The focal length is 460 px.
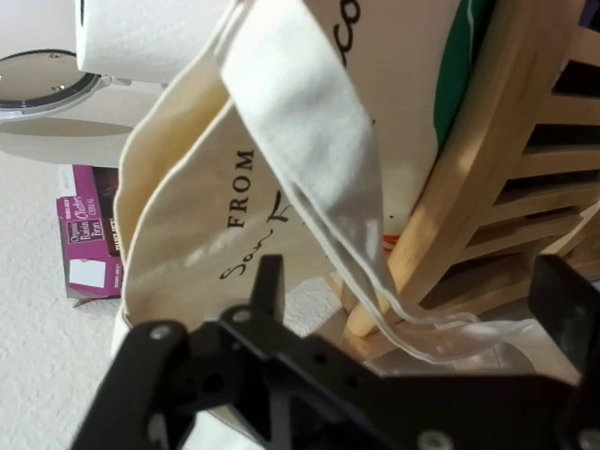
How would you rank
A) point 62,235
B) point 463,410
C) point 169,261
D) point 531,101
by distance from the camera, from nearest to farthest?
1. point 463,410
2. point 169,261
3. point 531,101
4. point 62,235

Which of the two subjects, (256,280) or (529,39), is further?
(529,39)

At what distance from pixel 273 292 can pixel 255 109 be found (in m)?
0.052

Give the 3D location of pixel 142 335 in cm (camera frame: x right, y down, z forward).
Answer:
(-3.6, 2.5, 10.7)

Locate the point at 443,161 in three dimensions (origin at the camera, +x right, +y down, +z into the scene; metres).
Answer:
(0.094, -0.042, 0.296)

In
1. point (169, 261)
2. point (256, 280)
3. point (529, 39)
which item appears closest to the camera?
point (256, 280)

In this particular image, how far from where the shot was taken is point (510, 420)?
8.1cm

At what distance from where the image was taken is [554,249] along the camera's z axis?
0.568m

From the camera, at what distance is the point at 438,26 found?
0.231m

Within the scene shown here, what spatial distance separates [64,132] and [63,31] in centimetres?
63.5

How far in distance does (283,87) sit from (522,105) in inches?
8.68

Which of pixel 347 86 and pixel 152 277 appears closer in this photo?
pixel 347 86

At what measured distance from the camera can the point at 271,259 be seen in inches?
5.88

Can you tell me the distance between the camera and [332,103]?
12.6 cm

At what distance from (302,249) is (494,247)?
0.728ft

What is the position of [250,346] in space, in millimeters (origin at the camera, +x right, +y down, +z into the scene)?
(-11, 27, 103)

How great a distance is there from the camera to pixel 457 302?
48.6 cm

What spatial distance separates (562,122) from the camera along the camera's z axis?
0.341m

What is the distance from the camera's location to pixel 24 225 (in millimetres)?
607

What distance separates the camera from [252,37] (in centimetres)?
12.9

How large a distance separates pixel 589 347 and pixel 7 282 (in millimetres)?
563

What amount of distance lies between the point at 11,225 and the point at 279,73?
0.597 m
